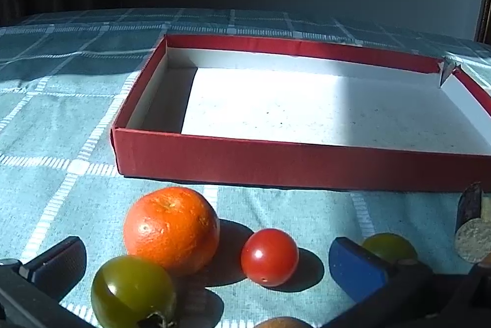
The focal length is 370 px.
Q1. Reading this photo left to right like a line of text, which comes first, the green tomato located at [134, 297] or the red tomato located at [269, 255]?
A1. the green tomato

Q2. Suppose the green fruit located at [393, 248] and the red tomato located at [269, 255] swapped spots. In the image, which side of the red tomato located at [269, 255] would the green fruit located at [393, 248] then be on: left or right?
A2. left

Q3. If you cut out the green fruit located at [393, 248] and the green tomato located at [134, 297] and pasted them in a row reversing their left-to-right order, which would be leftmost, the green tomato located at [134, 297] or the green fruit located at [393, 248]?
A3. the green fruit

